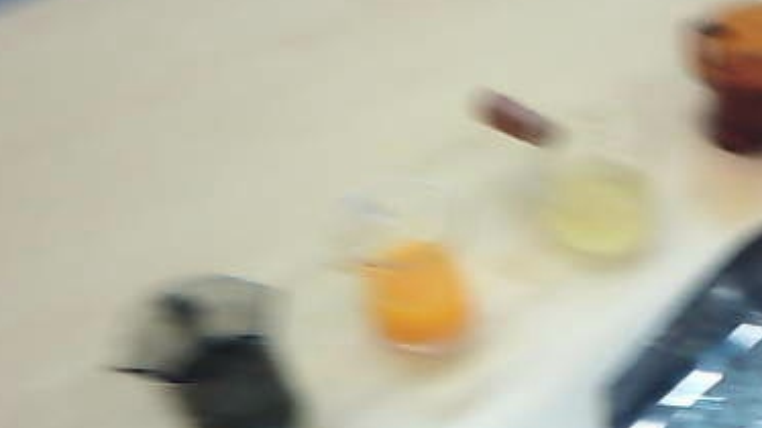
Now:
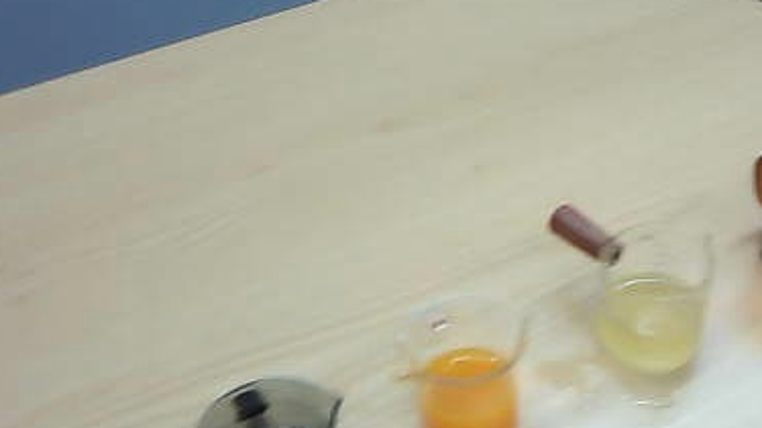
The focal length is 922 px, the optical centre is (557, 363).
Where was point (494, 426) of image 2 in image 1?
[445, 320]
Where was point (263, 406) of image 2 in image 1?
[199, 310]
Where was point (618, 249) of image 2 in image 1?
[559, 136]
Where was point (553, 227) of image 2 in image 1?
[490, 118]
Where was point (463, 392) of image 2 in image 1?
[411, 281]
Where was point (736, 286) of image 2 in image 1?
[686, 167]
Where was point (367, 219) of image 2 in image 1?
[297, 134]
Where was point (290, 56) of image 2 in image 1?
out of view
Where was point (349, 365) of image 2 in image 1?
[291, 277]
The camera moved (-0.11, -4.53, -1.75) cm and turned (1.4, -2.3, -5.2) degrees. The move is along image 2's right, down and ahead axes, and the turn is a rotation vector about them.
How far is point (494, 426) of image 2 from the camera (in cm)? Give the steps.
Match in image 1: (445, 320)
Lens distortion: small
Corrected for the turn = (445, 320) rotated by (-1.4, 2.3, 5.2) degrees = (486, 334)
Disparity in y = 334 − 426 = -92 px
Pixels from centre = 334 − 363 = -29 px
Depth = (focal length × move down − pixels from centre × move ahead) / disparity = (922 × (-4.53) − (-29) × (-1.75)) / (-92) = (-4176.66 − 50.75) / (-92) = -4227.41 / (-92) = 46.0 cm
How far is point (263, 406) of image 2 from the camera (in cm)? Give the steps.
Match in image 1: (199, 310)
Lens distortion: small
Corrected for the turn = (199, 310) rotated by (-1.4, 2.3, 5.2) degrees = (247, 303)
Disparity in y = 303 − 406 = -103 px
Pixels from centre = 303 − 363 = -60 px
Depth = (focal length × move down − pixels from centre × move ahead) / disparity = (922 × (-4.53) − (-60) × (-1.75)) / (-103) = (-4176.66 − 105) / (-103) = -4281.66 / (-103) = 41.6 cm
